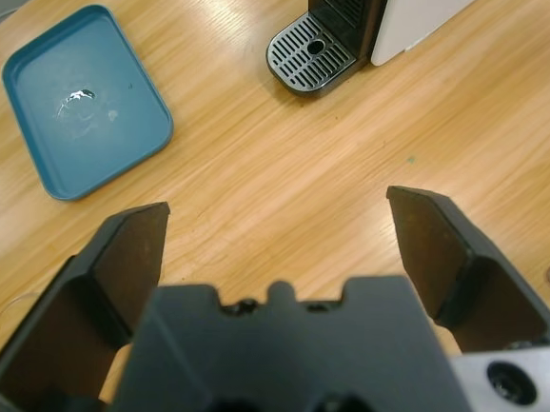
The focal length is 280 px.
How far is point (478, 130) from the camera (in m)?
0.301
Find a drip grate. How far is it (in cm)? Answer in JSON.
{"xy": [311, 54], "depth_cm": 30.7}
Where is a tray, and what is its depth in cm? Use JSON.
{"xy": [84, 101], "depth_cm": 35.2}
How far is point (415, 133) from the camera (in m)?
0.307
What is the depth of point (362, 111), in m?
0.318
